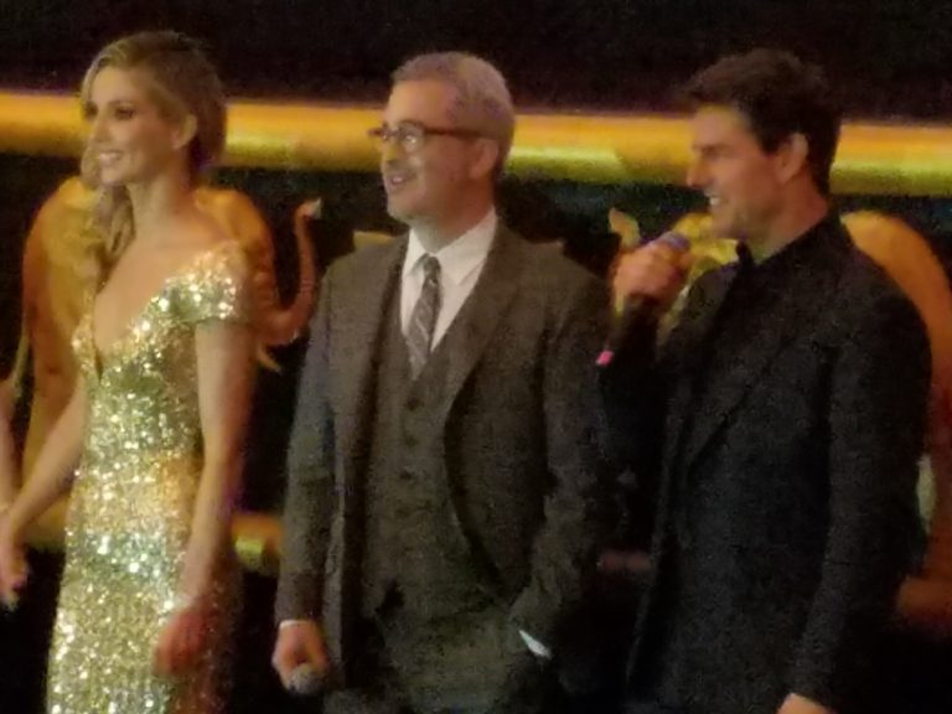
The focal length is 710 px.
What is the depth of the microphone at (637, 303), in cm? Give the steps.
Opposite edges: (677, 231), (598, 366)
True size parallel to the image plane ≈ 22.6 cm
Size in the image = √((677 − 598)² + (366 − 231)²) = 156 px
Distance = focal length × true size ÷ size in the image = 710 × 22.6 ÷ 156 = 102.9 cm
